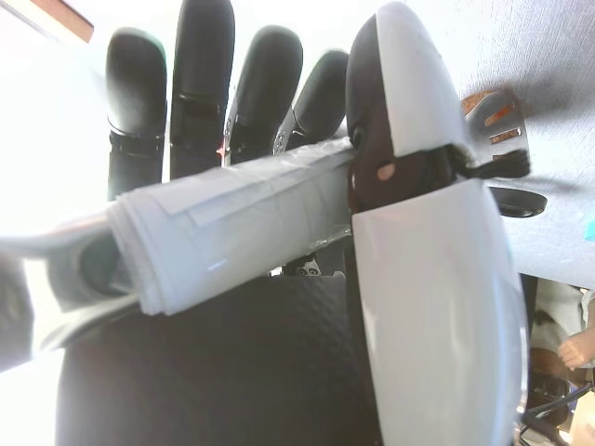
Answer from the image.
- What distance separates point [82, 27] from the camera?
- 20.8 cm
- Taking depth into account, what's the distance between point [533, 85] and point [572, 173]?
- 10.2 cm
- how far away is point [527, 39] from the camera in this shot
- 12.2 cm
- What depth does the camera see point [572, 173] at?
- 20.2 cm
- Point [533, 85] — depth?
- 14.3 cm
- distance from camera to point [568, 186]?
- 22.0 cm
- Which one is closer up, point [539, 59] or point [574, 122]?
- point [539, 59]
